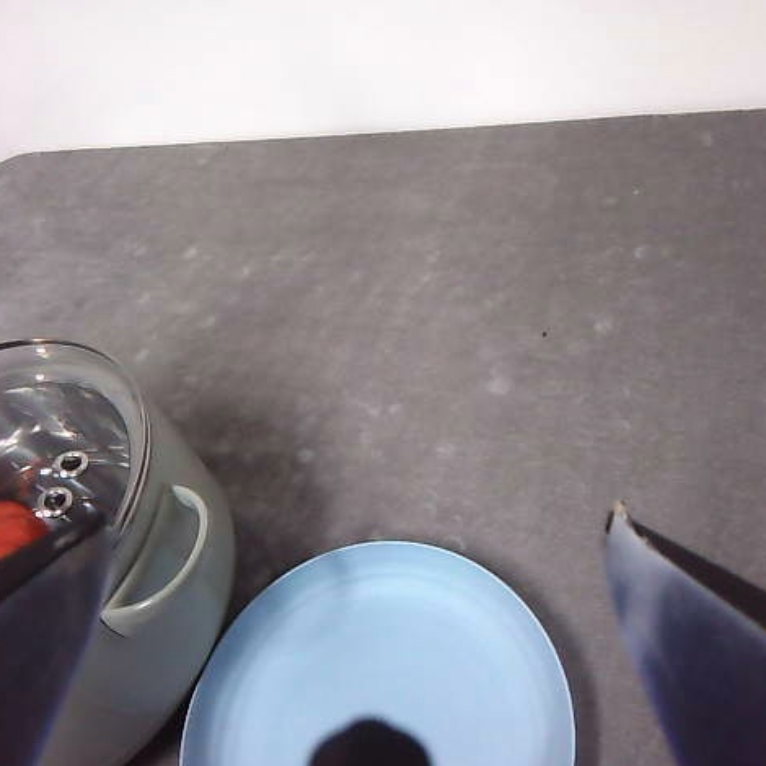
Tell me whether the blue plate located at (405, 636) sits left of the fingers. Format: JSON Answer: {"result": false}
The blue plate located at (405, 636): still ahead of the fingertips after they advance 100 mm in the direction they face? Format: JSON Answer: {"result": true}
